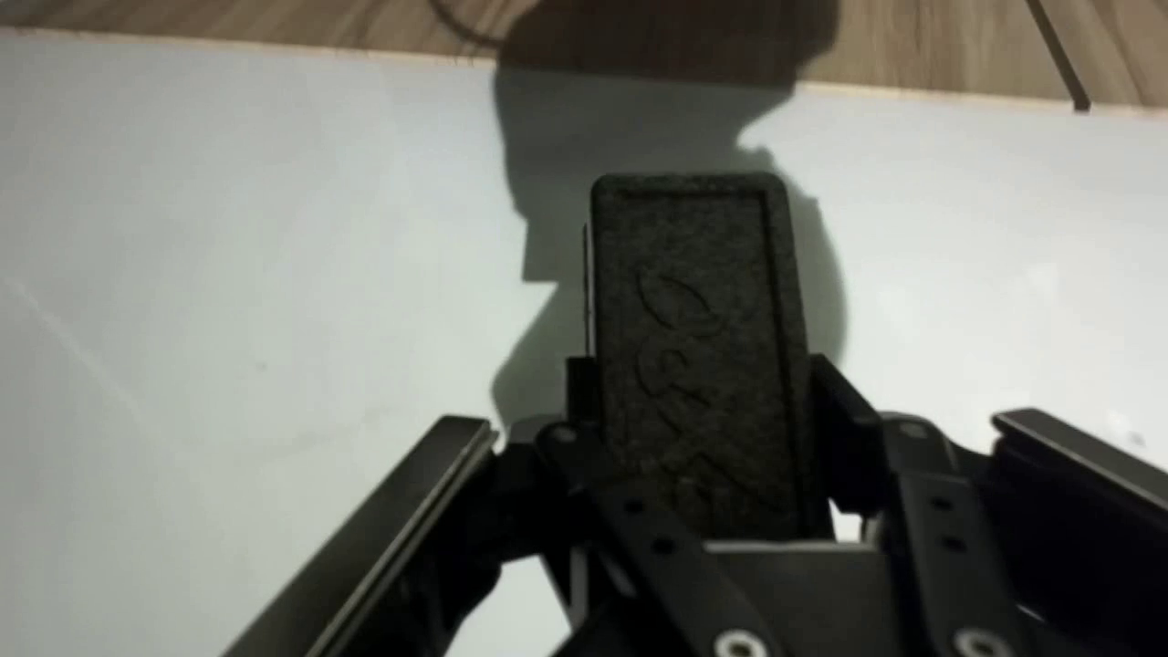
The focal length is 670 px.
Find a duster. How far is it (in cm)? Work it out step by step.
Location: (703, 246)
Edge pixels: (598, 372), (807, 344)
Span in the image = sqrt((807 - 598)**2 + (372 - 344)**2) = 211 px
Real span ~ 4.9 cm
Depth = focal length * real span / span in the image = 670 * 4.9 / 211 = 15.6 cm
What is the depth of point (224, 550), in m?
0.295
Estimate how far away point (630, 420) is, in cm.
14.9
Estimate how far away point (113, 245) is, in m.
0.411
